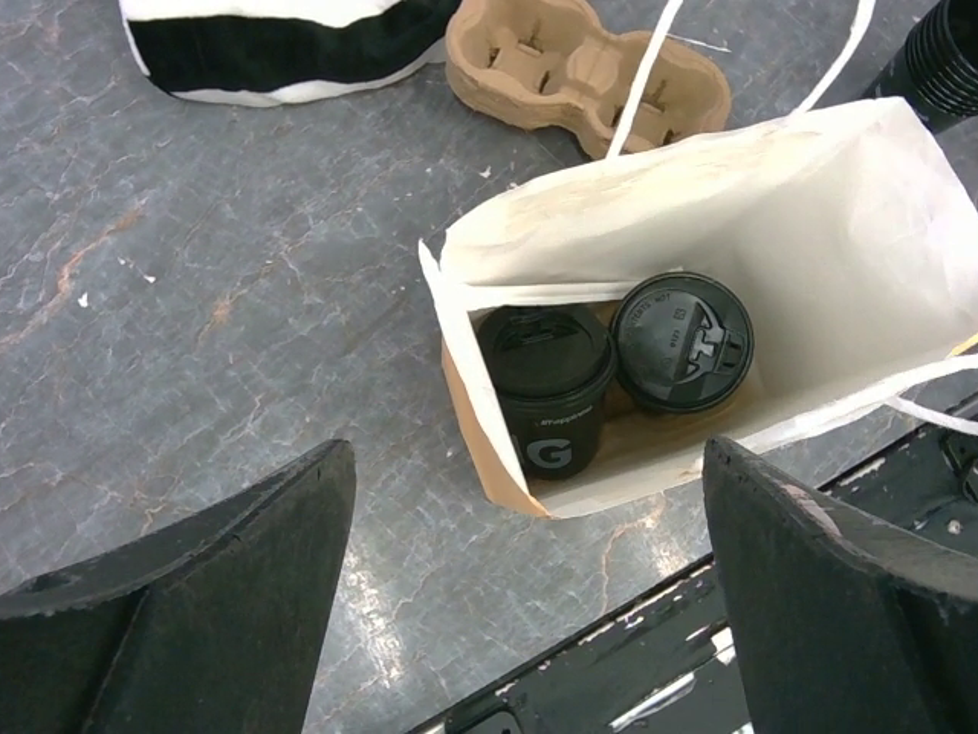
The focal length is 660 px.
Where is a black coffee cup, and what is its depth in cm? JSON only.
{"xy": [683, 329], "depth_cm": 40.6}
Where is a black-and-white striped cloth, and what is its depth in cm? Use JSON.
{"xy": [234, 52], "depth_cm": 46.4}
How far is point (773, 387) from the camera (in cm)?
44.6
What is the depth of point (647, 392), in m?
0.407
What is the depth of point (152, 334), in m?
0.480
